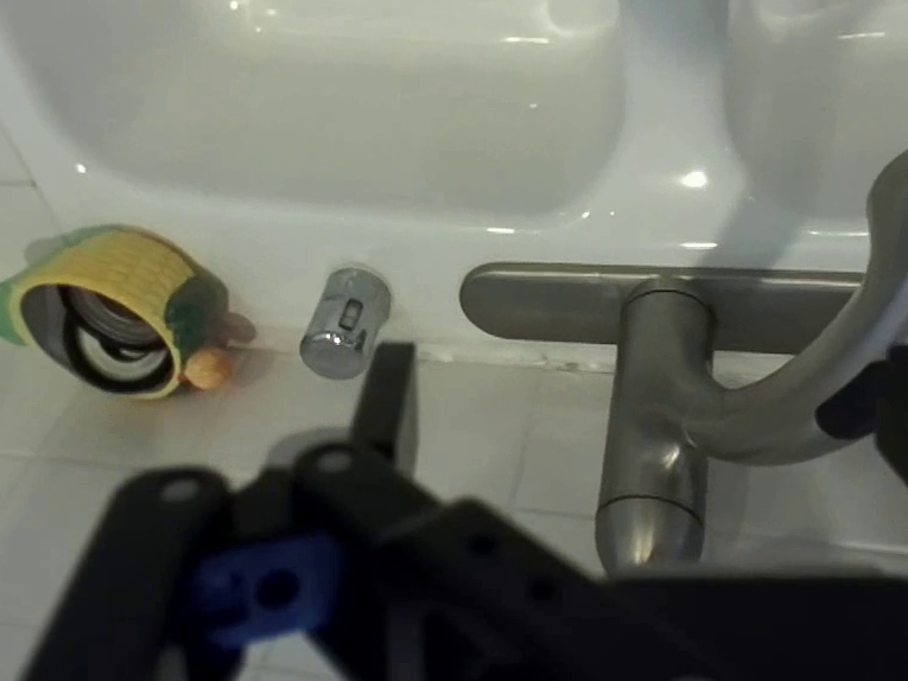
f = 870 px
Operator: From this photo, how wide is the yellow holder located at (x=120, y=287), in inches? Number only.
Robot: 5.4
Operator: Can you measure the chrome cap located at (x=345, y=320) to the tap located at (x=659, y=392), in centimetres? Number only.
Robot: 19.9
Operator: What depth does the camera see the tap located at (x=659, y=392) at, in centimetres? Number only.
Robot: 42.0
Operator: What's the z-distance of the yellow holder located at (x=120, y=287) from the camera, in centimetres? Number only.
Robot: 53.0
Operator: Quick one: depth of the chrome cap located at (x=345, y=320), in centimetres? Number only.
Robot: 52.3
